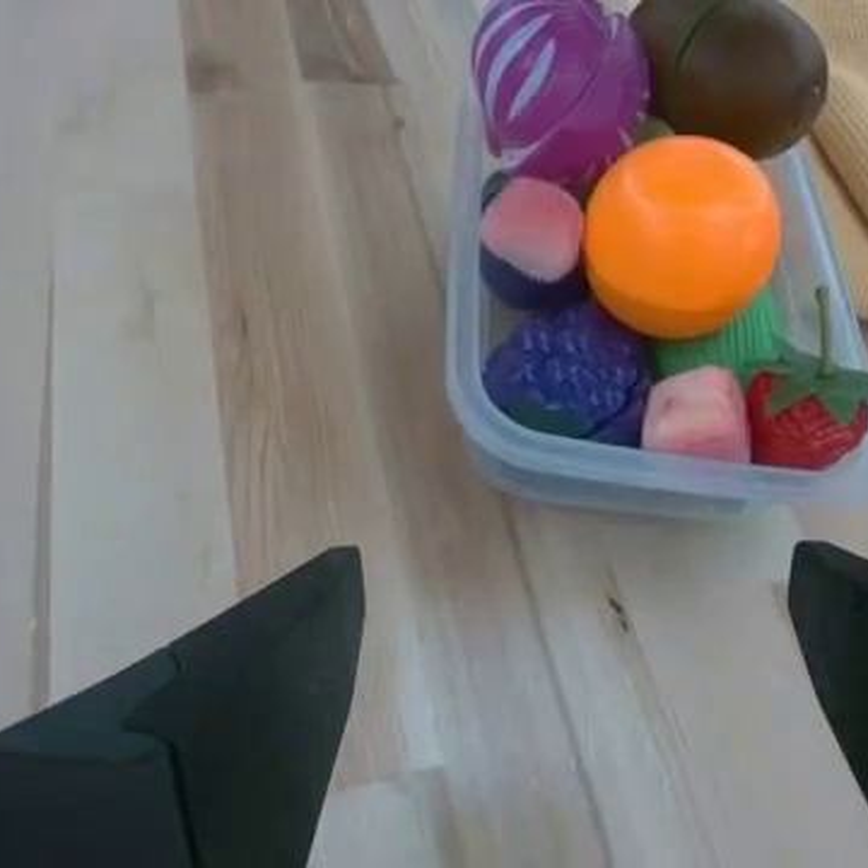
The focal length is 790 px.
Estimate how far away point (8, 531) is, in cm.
19.5
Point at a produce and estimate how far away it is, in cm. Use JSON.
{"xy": [558, 61], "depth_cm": 21.1}
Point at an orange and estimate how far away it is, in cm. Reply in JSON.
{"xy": [681, 249], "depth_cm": 19.6}
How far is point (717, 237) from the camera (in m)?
0.195
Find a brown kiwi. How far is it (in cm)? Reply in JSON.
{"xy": [734, 49], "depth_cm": 22.2}
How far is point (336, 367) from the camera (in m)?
0.245
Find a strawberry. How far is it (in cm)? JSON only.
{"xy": [808, 411], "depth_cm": 19.4}
